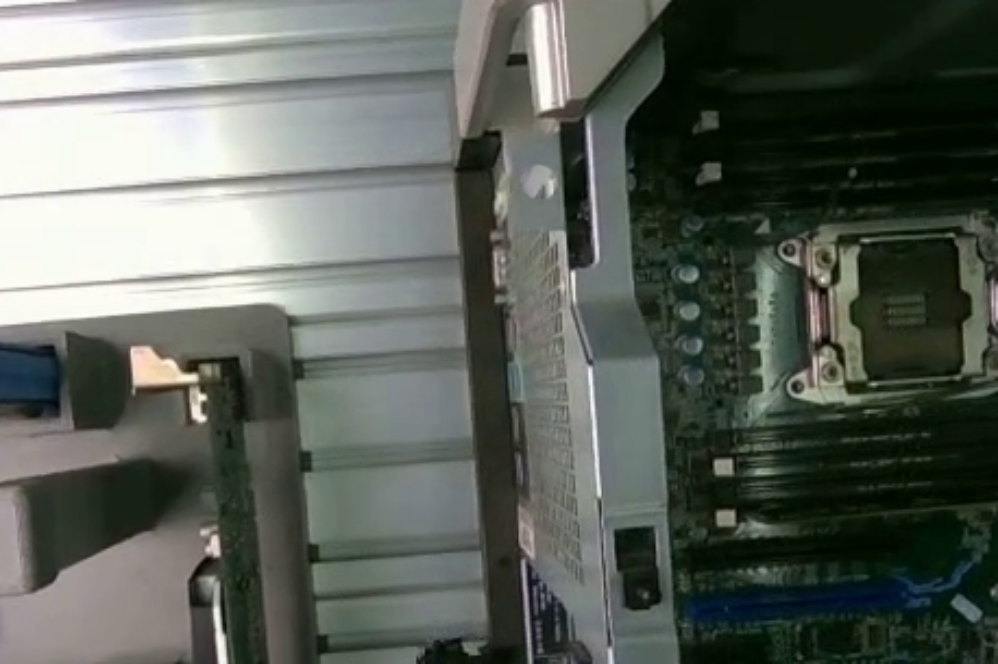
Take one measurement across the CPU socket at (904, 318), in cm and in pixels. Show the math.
Actual span ≈ 7.1 cm
Edges: (898, 221), (909, 395)
Span in pixels = √((909 − 898)² + (395 − 221)²) = 174 px
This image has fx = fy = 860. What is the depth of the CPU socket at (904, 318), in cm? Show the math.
Distance from the camera = focal length × actual span ÷ span in pixels = 860 × 7.1 ÷ 174 = 35.1 cm
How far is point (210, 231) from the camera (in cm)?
36.5
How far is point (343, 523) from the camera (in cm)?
36.9
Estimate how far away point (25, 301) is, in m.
0.37
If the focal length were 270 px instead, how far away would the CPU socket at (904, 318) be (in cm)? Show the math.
Distance from the camera = focal length × actual span ÷ span in pixels = 270 × 7.1 ÷ 174 = 11.0 cm
